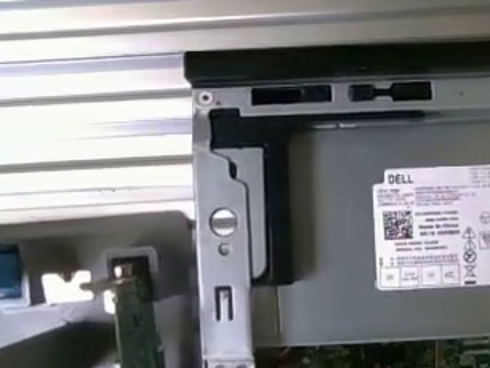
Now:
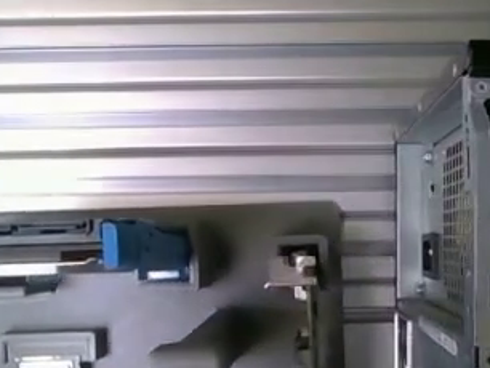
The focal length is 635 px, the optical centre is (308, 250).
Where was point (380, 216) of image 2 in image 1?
hidden
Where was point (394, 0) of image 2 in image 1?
[232, 7]
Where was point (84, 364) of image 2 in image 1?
out of view
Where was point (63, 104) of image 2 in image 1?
out of view
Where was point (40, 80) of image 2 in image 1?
out of view
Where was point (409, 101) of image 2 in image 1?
hidden
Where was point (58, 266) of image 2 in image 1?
out of view
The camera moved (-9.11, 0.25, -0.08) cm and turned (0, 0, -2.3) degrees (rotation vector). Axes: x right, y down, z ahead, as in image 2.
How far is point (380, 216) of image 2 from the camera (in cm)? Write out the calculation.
In image 1: hidden, so can't triangulate
Depth ≈ 37.8 cm
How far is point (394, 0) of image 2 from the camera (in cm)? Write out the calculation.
In image 1: (232, 7)
Lens distortion: small
Corrected for the turn = (232, 7) rotated by (0, 0, 2.3) degrees = (242, 4)
Disparity in x = 242 - 394 = -152 px
Pixels from centre = 242 - 308 = -66 px
Depth = (focal length × move right - pixels from centre × move ahead) / disparity = (635 × (-9.11) - (-66) × (-0.08)) / (-152) = (-5784.85 - 5.28) / (-152) = -5790.13 / (-152) = 38.1 cm
